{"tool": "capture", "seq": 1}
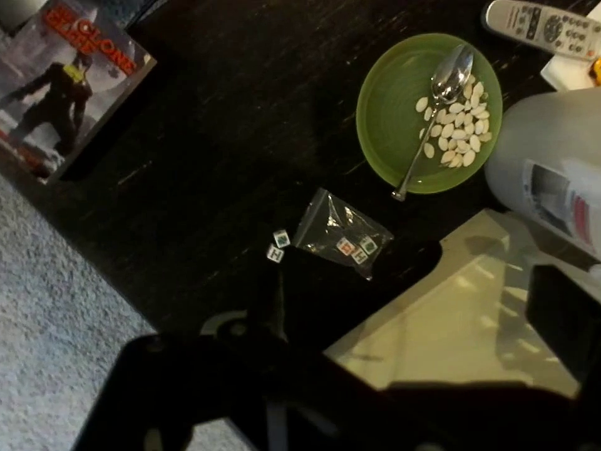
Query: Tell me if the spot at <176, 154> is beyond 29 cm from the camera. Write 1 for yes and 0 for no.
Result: 1
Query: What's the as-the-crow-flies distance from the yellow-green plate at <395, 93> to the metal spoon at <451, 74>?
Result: 6.8 cm
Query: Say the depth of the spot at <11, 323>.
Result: 98.8 cm
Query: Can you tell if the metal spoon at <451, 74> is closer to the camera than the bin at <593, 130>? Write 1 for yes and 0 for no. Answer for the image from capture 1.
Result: 0
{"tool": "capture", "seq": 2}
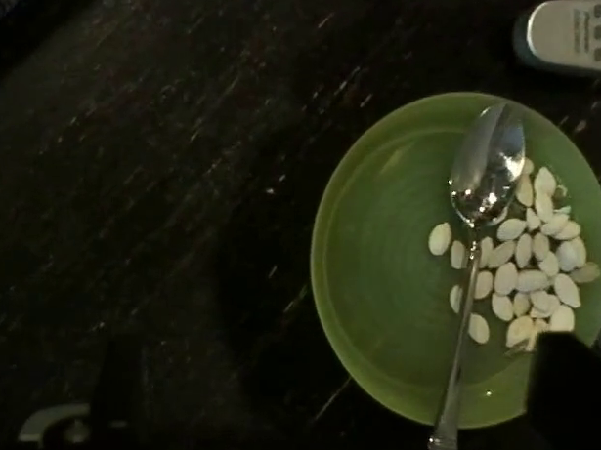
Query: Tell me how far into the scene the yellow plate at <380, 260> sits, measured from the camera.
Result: 41.6 cm
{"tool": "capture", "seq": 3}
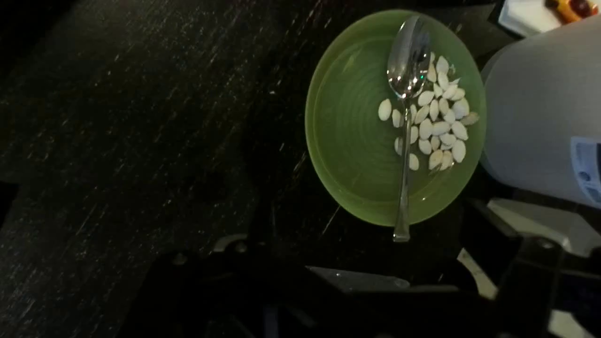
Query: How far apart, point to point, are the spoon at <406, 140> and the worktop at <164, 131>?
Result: 20.1 cm
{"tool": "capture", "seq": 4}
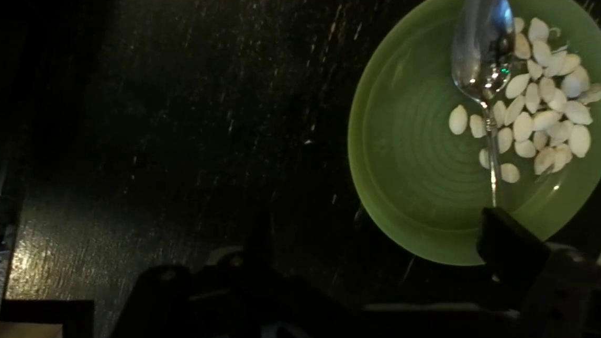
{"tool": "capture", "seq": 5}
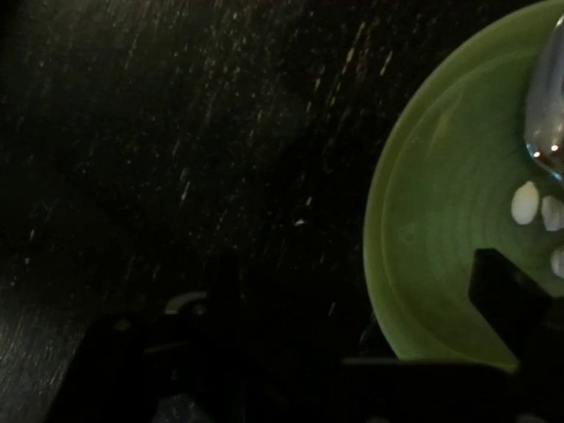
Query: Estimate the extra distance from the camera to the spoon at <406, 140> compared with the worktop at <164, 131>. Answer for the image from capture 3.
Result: 5.2 cm
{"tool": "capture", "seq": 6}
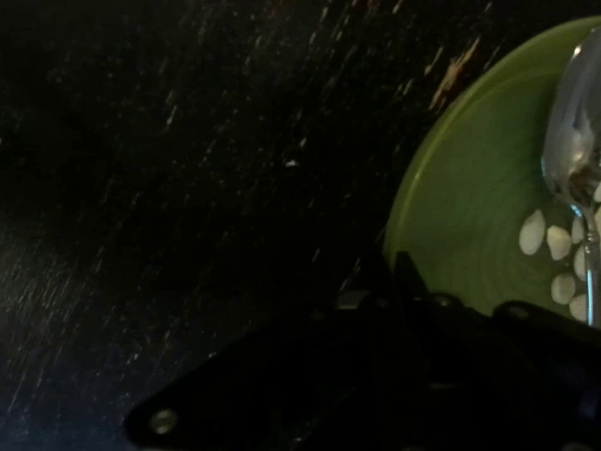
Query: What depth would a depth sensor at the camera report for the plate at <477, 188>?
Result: 19.2 cm
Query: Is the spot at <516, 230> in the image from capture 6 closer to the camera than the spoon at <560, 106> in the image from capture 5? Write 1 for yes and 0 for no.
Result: 0
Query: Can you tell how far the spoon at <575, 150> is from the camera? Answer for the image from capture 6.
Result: 18.8 cm
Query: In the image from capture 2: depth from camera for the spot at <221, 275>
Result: 38.7 cm
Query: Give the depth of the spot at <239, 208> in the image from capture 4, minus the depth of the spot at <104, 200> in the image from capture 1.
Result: -28.0 cm
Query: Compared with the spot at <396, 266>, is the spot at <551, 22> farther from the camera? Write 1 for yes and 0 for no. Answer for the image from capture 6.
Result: 1
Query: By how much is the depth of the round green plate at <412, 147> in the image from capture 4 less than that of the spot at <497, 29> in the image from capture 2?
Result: 18.0 cm
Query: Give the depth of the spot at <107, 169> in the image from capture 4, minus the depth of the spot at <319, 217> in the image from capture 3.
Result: -5.8 cm
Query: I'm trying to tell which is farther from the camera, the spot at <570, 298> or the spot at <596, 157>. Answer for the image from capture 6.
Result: The spot at <570, 298>
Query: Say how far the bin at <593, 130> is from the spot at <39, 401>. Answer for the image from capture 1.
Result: 115.9 cm
